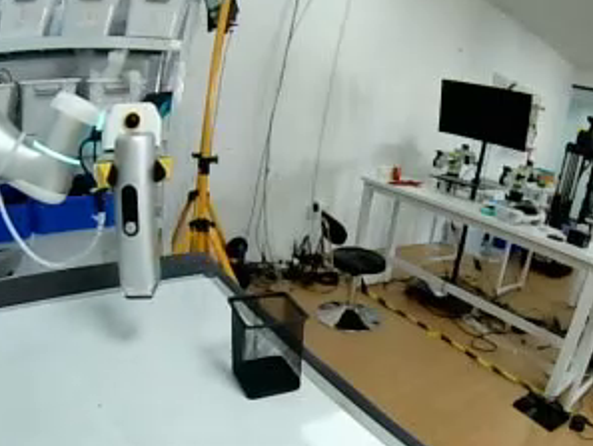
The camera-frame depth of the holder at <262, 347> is 0.5 meters.
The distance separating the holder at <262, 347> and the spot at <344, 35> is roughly 2.9 meters.
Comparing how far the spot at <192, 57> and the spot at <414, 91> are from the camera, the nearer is the spot at <192, 57>.
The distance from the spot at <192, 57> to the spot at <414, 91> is 1.9 meters.
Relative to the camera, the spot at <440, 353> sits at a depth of 2.1 meters.
